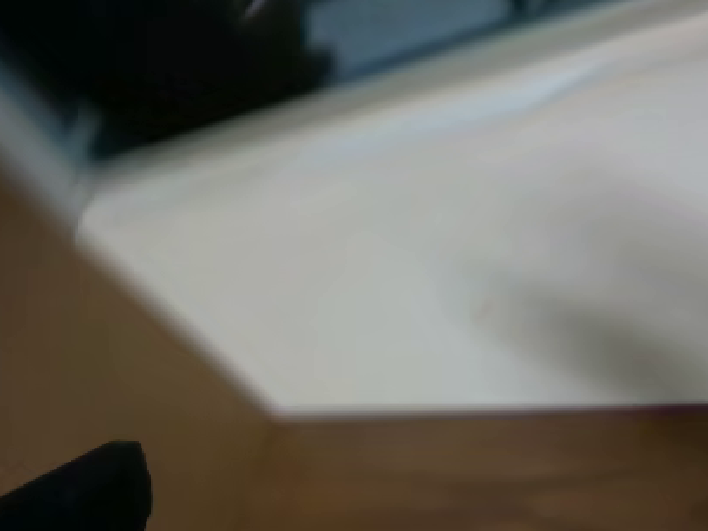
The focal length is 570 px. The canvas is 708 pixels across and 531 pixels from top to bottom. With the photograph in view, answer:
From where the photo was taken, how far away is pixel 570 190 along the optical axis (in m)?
0.378

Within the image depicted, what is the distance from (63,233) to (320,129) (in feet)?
0.950

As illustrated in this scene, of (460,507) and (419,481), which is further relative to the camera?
(419,481)

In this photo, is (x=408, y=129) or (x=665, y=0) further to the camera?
(x=408, y=129)

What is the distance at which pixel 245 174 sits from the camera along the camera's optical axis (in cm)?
47.3

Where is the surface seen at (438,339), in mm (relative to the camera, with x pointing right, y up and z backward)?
(84, -72, -547)

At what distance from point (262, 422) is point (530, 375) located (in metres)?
0.365

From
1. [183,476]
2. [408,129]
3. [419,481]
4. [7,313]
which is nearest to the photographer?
[408,129]

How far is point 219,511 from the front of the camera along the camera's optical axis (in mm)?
668

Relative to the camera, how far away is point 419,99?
376 mm

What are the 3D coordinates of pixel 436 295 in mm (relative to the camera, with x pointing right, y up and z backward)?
(75, -27, -503)

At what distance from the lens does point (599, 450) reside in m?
0.517

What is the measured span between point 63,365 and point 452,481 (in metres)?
0.391

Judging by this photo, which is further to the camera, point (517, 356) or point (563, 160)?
point (517, 356)

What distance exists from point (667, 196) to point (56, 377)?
529 mm

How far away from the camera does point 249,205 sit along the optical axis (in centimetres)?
49.7

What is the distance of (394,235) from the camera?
464 mm

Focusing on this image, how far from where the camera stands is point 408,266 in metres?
0.486

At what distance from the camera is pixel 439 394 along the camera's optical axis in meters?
0.621

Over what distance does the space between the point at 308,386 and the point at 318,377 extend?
3.0cm

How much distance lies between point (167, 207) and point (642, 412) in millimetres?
491

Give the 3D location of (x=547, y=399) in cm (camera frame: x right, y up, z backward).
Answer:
(20.2, -14.0, -56.5)

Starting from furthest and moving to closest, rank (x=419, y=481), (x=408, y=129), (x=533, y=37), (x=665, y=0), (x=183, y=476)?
(x=183, y=476), (x=419, y=481), (x=408, y=129), (x=533, y=37), (x=665, y=0)
